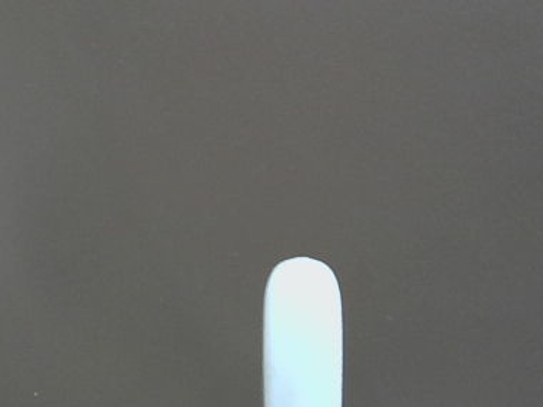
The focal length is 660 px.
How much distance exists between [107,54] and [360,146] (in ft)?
0.365

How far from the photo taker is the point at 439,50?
0.219 metres

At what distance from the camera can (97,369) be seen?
26.8 centimetres

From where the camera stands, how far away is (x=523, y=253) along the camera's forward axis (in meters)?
0.212

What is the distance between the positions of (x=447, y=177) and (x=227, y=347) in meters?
0.101

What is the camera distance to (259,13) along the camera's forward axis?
241 millimetres

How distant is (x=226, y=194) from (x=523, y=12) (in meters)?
0.118

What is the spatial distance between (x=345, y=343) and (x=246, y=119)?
0.287 ft

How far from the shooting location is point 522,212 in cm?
21.1

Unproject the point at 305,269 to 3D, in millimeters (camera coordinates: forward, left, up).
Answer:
(126, -6, -12)

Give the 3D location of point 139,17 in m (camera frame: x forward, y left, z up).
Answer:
(0.259, 0.053, 0.074)

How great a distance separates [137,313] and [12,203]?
0.251 feet

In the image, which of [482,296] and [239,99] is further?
[239,99]

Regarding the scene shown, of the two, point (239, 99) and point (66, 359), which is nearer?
point (239, 99)

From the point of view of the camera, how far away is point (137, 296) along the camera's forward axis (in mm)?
261

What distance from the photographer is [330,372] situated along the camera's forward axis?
0.123 meters

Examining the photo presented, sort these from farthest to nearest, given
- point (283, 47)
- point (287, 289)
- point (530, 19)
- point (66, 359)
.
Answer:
1. point (66, 359)
2. point (283, 47)
3. point (530, 19)
4. point (287, 289)

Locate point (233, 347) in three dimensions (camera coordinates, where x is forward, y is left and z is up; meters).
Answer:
(0.247, 0.014, -0.053)

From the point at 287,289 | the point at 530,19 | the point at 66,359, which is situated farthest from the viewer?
the point at 66,359

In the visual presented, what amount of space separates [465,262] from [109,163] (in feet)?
0.462

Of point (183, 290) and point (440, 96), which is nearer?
point (440, 96)

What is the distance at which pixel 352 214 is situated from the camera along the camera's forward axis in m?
0.230

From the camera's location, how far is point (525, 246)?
21.1cm
